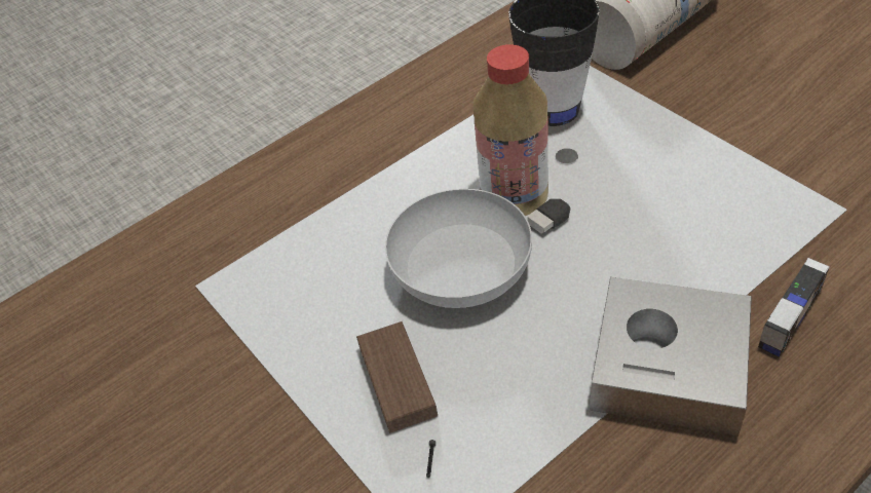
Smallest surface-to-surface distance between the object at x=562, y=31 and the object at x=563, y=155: 1.3 inches
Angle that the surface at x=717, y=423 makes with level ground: 90 degrees
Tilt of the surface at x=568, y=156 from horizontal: 1 degree
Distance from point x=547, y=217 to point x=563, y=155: 3.3 inches
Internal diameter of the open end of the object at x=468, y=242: 4.2 inches
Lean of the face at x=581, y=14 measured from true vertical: 7 degrees
